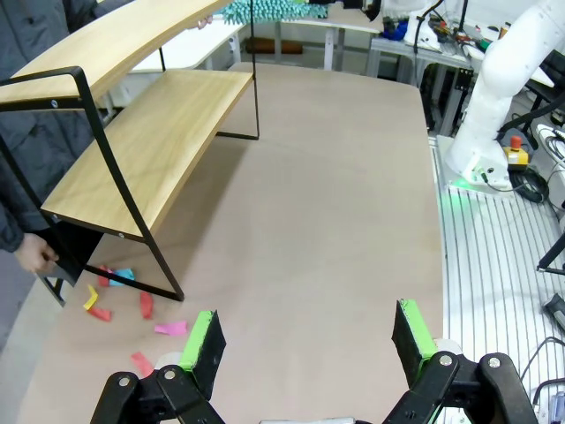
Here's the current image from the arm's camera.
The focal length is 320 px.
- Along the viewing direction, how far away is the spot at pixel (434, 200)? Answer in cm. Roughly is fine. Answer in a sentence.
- In camera coordinates, the spot at pixel (434, 200) has a depth of 58 cm.
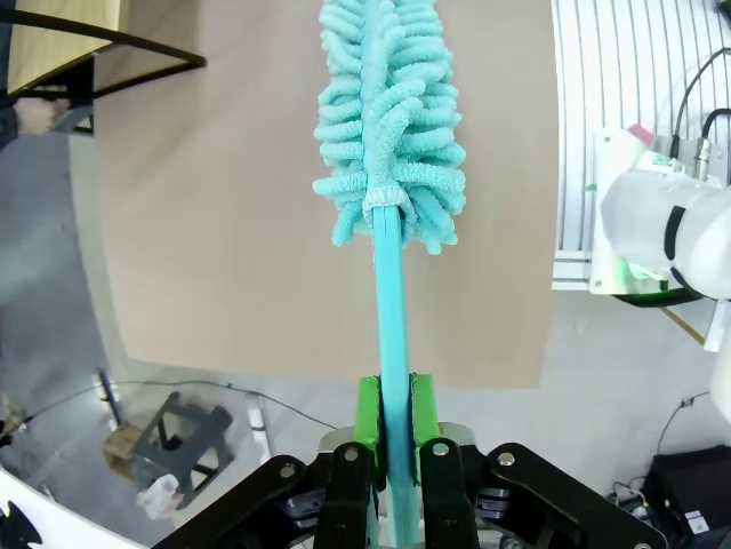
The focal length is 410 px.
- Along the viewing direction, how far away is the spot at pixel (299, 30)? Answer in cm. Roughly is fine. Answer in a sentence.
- In camera coordinates, the spot at pixel (299, 30) has a depth of 39 cm.
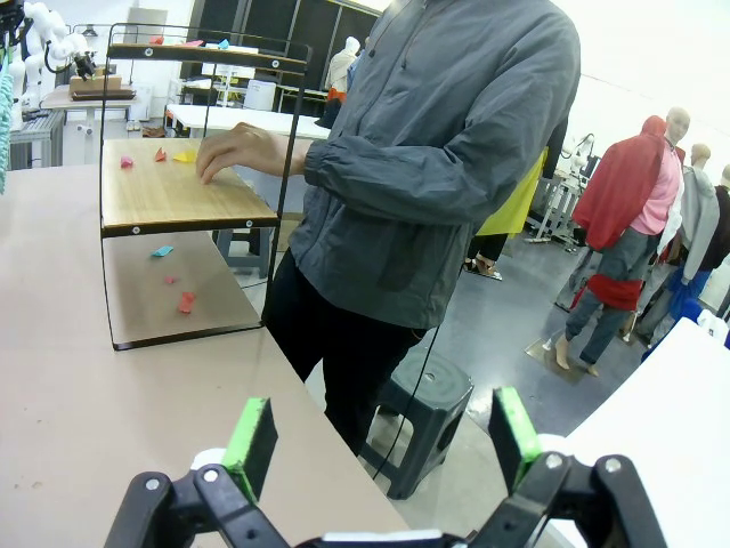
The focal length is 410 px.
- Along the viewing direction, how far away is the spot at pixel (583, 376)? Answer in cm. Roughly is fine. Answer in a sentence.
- In camera coordinates, the spot at pixel (583, 376) has a depth of 223 cm.
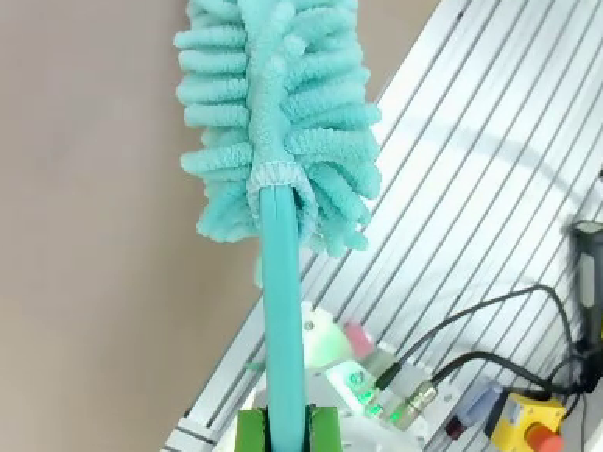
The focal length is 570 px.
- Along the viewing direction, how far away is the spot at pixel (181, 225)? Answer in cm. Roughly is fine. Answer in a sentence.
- In camera coordinates, the spot at pixel (181, 225) has a depth of 41 cm.
